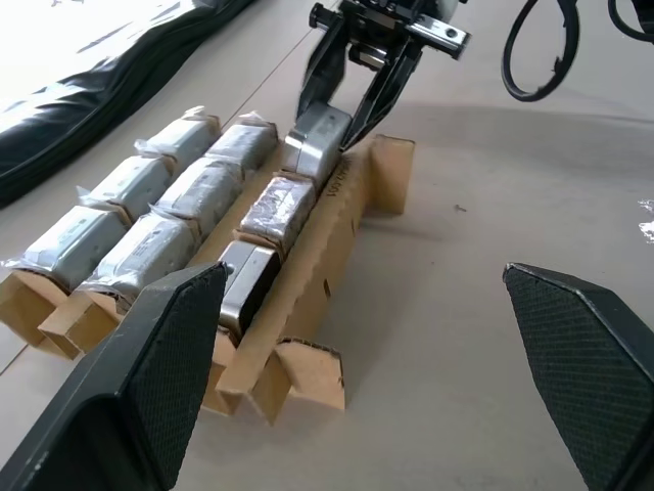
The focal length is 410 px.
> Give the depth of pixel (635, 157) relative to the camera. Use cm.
27.6
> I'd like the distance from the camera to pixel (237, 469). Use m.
0.154
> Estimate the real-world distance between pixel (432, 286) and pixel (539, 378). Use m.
0.127
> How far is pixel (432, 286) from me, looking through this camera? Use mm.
213
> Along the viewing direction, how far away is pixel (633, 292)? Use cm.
19.9
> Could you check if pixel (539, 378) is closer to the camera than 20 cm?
yep
